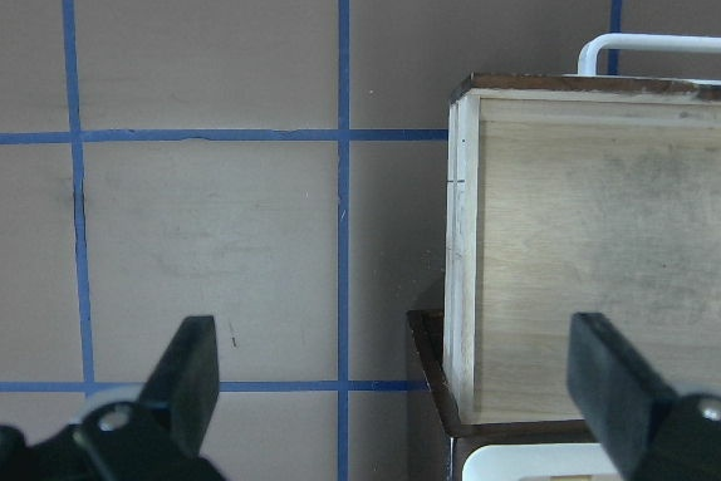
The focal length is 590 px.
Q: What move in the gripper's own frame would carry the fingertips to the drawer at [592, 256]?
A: right by 156 millimetres, down by 71 millimetres and forward by 256 millimetres
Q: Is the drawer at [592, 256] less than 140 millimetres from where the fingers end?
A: nope
